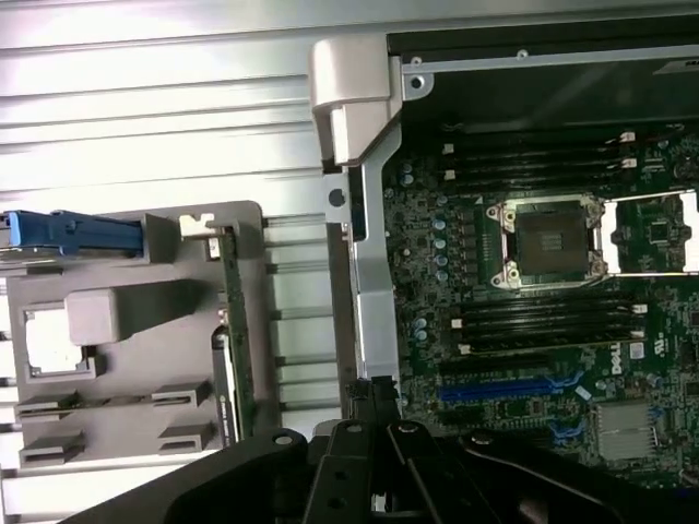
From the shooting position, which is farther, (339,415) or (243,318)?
(339,415)

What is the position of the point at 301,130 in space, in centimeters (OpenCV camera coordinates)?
(-3.9, -11.6, 36.4)

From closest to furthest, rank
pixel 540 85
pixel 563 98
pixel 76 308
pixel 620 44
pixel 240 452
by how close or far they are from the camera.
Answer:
pixel 240 452, pixel 620 44, pixel 76 308, pixel 540 85, pixel 563 98

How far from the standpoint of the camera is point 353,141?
0.658 feet

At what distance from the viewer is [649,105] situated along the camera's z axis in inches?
12.18

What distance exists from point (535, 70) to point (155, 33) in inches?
12.40

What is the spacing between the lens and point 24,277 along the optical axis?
1.172ft

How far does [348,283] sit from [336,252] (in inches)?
1.05

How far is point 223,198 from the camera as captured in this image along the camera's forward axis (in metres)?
0.36

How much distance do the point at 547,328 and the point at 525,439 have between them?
9.4cm

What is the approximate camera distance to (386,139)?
0.21 m

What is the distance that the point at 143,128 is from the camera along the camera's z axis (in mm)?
364

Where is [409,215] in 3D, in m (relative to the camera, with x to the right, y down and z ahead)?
(0.049, -0.042, 0.347)

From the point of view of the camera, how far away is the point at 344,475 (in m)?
0.08

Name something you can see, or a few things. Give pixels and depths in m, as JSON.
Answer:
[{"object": "gpu", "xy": [234, 326], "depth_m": 0.292}]

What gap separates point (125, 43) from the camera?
0.36 metres

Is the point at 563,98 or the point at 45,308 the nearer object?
the point at 563,98

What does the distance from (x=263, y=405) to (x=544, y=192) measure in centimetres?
29.0
